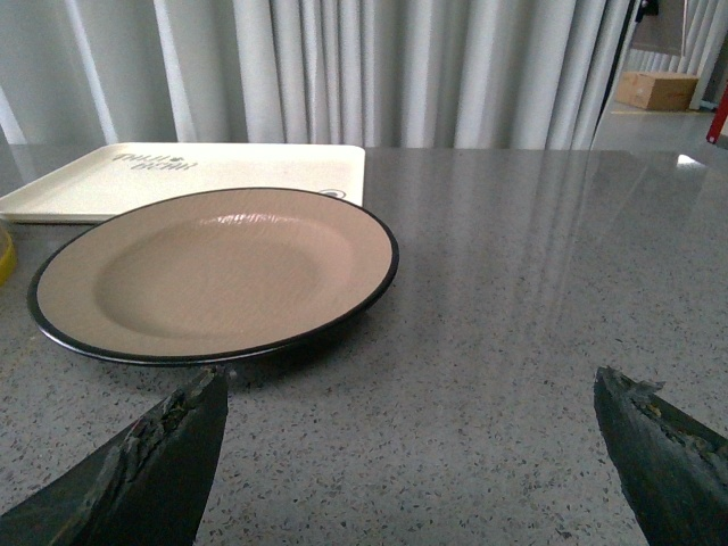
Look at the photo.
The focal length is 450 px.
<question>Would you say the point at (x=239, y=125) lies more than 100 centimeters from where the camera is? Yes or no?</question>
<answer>No.</answer>
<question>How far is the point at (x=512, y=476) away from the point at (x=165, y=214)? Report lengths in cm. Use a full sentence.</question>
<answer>From the point at (x=512, y=476) to the point at (x=165, y=214) it is 30.3 centimeters.</answer>
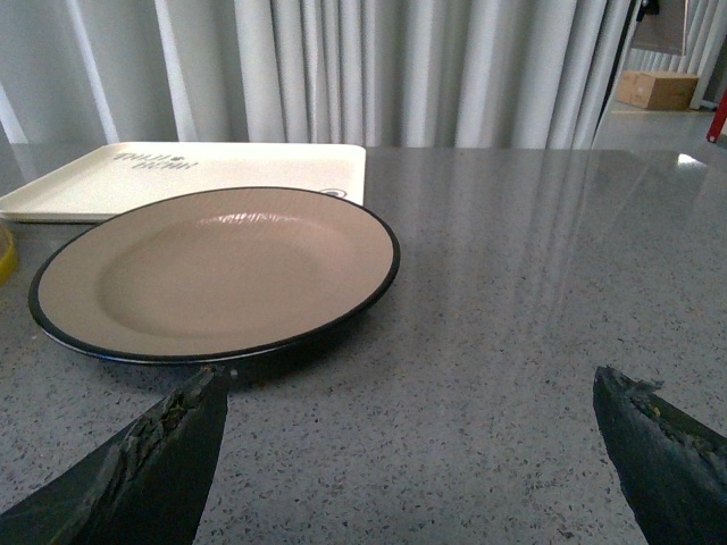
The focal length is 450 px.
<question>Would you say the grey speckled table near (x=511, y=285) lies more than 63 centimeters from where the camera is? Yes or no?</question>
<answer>No.</answer>
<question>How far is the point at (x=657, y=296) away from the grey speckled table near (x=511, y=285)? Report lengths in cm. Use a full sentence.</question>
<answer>From the point at (x=657, y=296) to the grey speckled table near (x=511, y=285) it is 10.9 centimeters.</answer>
